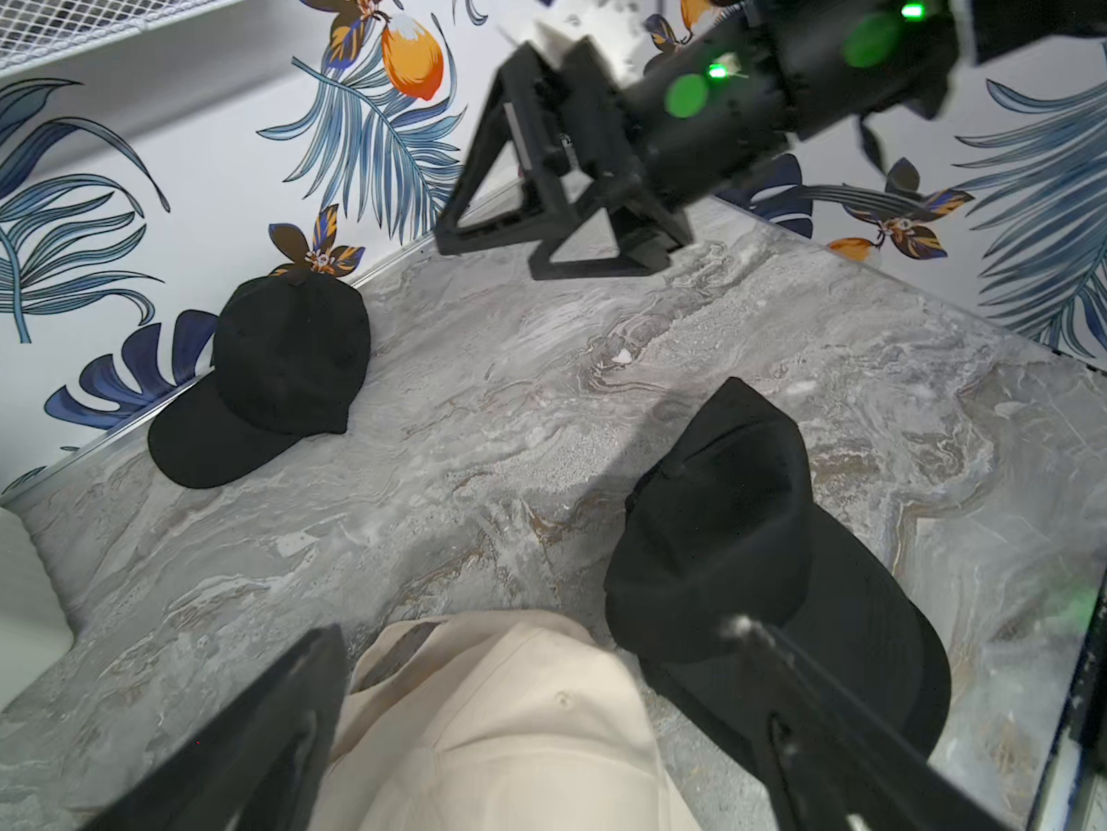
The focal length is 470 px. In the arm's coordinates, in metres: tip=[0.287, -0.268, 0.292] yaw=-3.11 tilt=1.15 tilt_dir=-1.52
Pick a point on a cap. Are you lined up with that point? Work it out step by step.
Cap: pixel (279, 388)
Where the gripper would land if lowered straight down: (564, 737)
Gap right in the image ≈ -0.262 m
Gap up in the image ≈ 0.260 m
Image right, in the arm's axes = (cos(yaw), sin(yaw)) = (cos(-3.11), sin(-3.11)) = (-1.000, -0.032)
Image up, in the arm's axes = (-sin(yaw), cos(yaw)) = (0.032, -1.000)
Move = gap right * image right + gap up * image up = -0.262 * (-1.000, -0.032) + 0.260 * (0.032, -1.000) = (0.270, -0.252) m
Goal = tip + move = (0.287, -0.268) + (0.270, -0.252) = (0.557, -0.520) m
Distance to move = sqrt(0.270^2 + (-0.252)^2) = 0.369 m
Lined up (within 0.02 m)? 0.369 >= 0.02, so no
